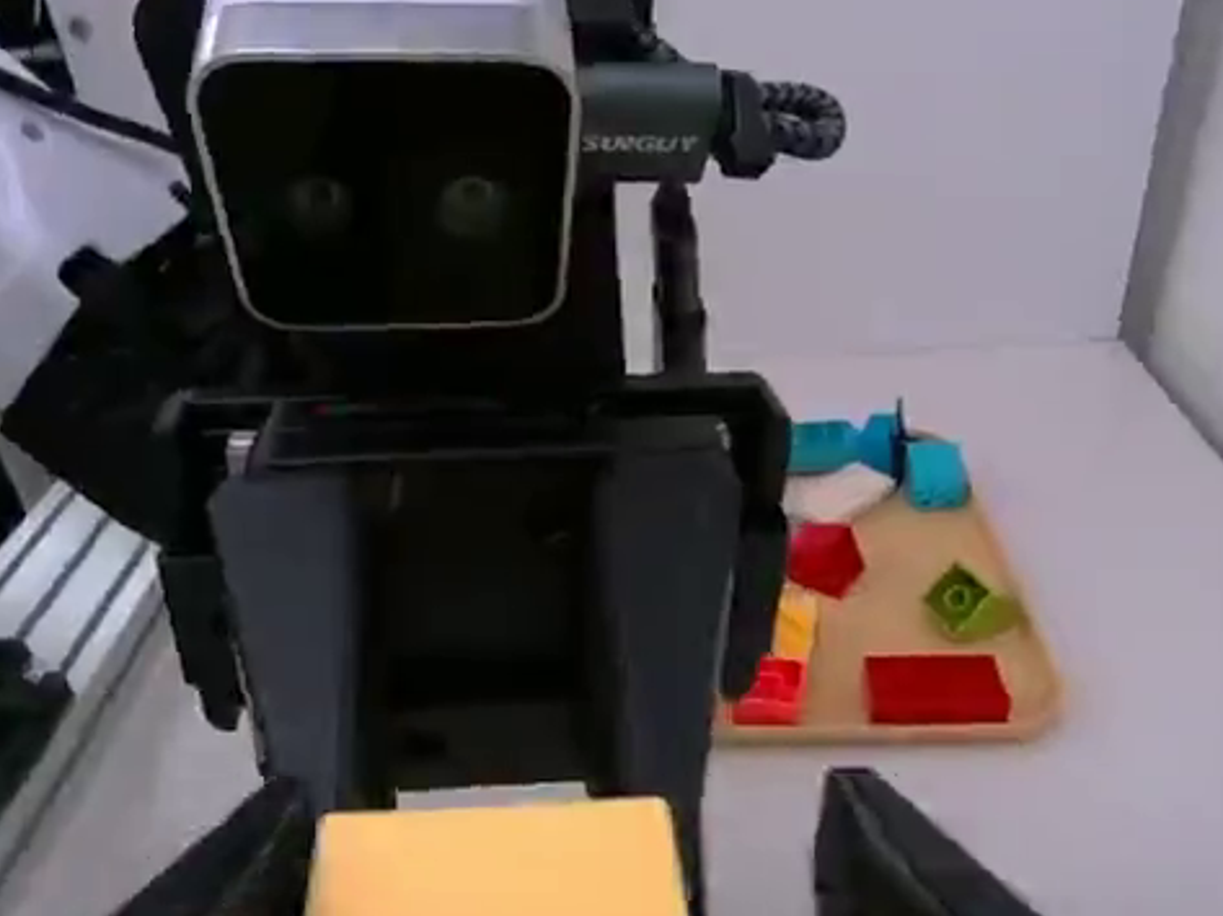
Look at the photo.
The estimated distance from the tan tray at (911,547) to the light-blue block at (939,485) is forty-nine millimetres.
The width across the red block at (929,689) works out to thirty-four millimetres.
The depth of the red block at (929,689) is four hundred ninety-one millimetres.
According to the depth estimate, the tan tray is six hundred eleven millimetres from the camera.
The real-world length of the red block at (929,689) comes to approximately sixty-six millimetres.
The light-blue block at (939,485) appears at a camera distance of six hundred thirty-two millimetres.
